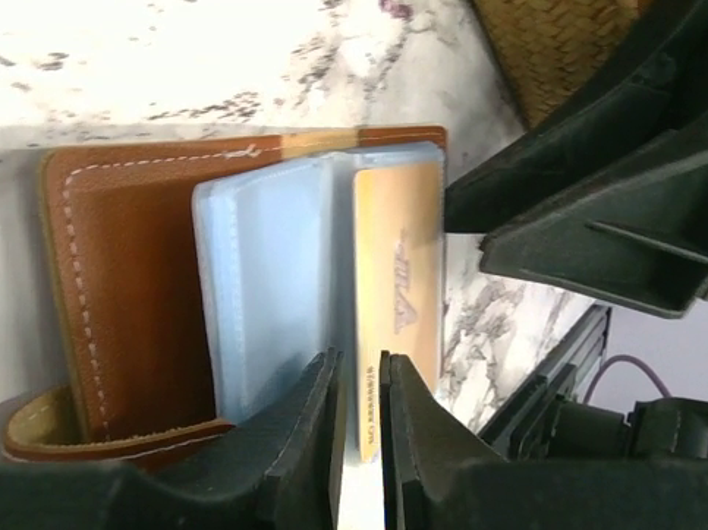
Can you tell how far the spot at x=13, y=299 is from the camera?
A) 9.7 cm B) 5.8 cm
A) 9.7 cm
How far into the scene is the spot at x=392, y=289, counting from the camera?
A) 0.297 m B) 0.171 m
B) 0.171 m
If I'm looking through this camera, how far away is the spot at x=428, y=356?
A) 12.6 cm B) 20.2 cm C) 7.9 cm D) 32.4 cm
B) 20.2 cm
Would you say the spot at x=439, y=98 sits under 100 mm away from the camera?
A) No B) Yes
A) No
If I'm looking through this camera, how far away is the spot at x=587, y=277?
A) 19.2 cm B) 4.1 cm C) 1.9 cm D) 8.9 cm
A) 19.2 cm
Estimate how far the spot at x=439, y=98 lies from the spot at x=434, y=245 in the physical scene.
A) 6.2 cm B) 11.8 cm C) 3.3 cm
A) 6.2 cm
